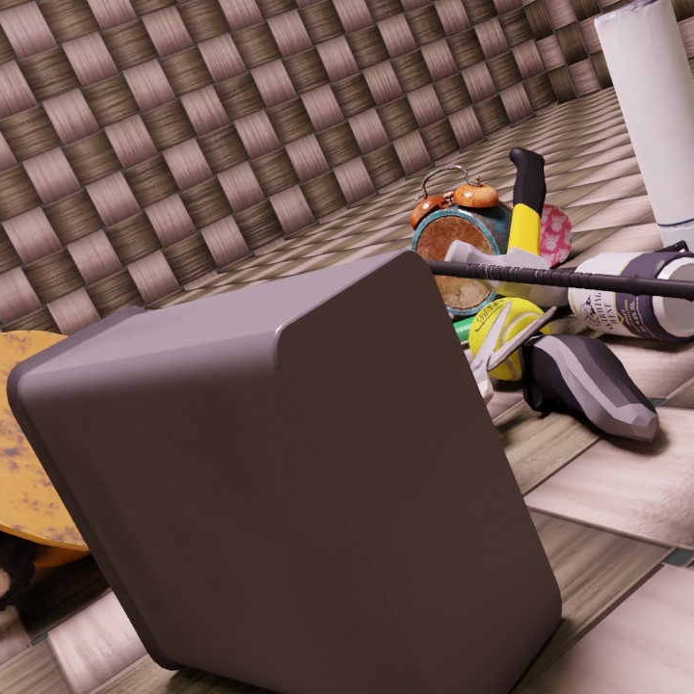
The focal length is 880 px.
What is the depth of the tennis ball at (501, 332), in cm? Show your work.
Opposite edges: (521, 298), (493, 380)
True span across the view ≈ 6.9 cm
Span in pixels = √((521 - 493)² + (380 - 298)²) = 87 px
Distance = focal length · true span / span in pixels = 880 · 6.9 / 87 = 69.8 cm
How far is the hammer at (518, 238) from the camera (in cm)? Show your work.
Opposite edges: (516, 147), (516, 297)
True span across the view ≈ 14.3 cm
Span in pixels = 297 - 147 = 150 px
Distance = focal length · true span / span in pixels = 880 · 14.3 / 150 = 83.9 cm
